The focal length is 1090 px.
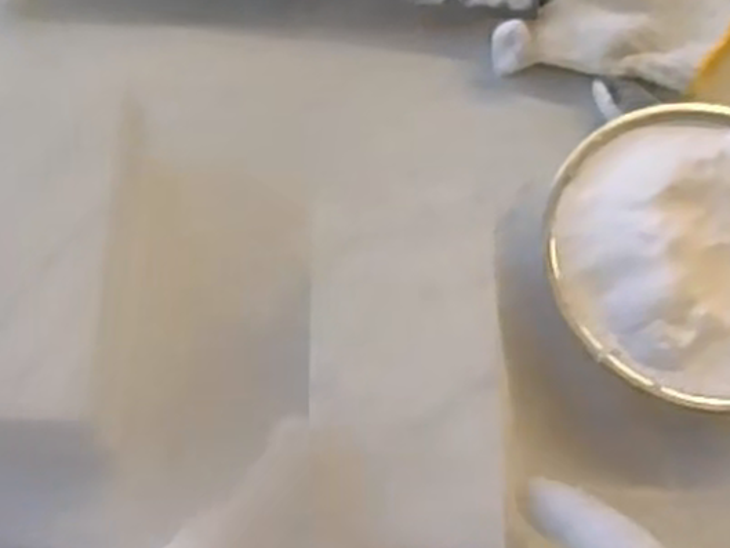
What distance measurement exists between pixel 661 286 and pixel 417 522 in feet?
0.57

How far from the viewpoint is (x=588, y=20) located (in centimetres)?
57.8

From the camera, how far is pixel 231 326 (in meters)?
0.51

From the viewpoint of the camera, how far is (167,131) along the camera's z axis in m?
0.51

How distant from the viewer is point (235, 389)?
510 mm

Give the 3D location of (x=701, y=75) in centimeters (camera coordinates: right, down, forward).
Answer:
(17.5, -10.3, 58.0)

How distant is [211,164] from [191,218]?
0.03 meters

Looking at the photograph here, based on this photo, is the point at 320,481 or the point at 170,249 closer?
the point at 320,481

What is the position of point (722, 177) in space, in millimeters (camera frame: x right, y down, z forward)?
(170, -46, 529)

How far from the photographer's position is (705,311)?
0.51m

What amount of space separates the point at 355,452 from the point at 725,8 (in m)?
0.33

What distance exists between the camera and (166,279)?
0.51 metres

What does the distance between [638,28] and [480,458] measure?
26.8 centimetres

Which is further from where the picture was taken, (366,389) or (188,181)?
(188,181)

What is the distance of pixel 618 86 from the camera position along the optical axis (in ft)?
1.86

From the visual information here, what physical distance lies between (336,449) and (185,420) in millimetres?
113

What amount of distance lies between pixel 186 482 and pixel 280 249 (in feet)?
0.39

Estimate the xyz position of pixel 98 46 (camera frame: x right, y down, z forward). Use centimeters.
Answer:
(-13.4, -11.5, 54.4)

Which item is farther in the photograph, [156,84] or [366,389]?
[156,84]

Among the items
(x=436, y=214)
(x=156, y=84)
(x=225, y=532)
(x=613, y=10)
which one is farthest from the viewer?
(x=613, y=10)

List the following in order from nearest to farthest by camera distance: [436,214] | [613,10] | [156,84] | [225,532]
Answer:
[225,532] → [436,214] → [156,84] → [613,10]

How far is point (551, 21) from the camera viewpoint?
577mm

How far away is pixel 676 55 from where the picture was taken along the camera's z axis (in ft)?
1.88
